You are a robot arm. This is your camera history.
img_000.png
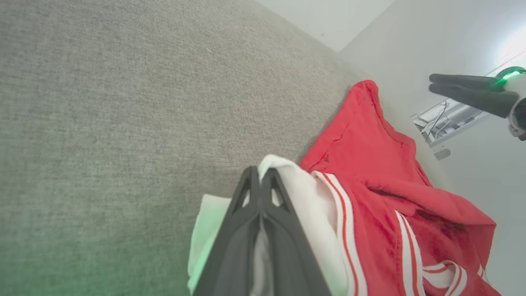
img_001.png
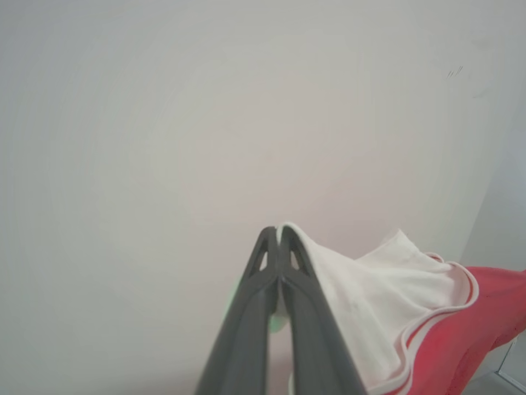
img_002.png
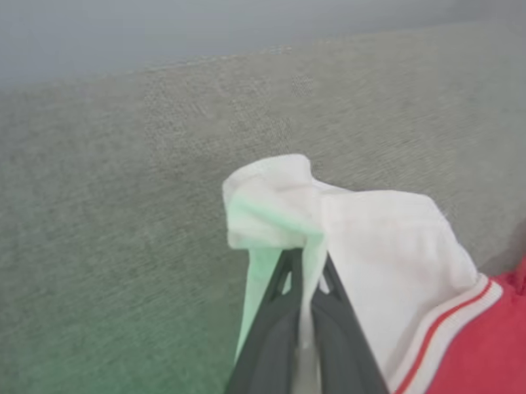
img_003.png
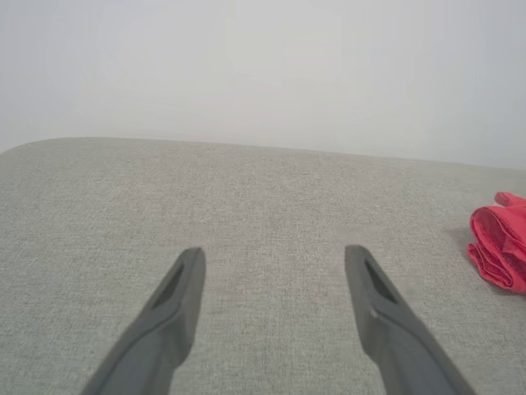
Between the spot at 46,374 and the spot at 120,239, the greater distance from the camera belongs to the spot at 120,239.
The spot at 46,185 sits 37 cm from the camera.
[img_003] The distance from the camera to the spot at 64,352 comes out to 21 cm.
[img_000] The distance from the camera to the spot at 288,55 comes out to 25 cm.
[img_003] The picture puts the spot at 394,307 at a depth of 7 cm.
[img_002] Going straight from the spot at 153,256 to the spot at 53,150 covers 6 cm.
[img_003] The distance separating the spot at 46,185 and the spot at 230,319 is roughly 26 cm.
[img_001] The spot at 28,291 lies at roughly 34 cm from the camera.
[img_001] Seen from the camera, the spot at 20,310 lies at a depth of 34 cm.
